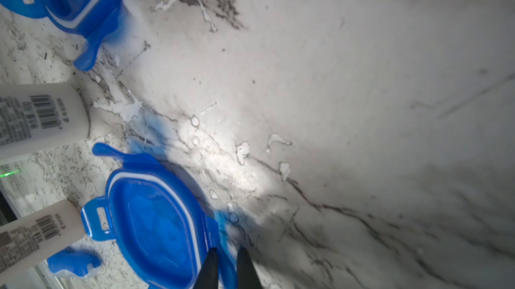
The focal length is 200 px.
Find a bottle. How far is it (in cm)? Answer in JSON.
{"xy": [9, 122], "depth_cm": 10.7}
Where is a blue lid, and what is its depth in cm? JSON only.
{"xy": [78, 0], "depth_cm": 10.5}
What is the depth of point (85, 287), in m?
0.236
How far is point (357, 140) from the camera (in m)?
0.064
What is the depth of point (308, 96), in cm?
6.8
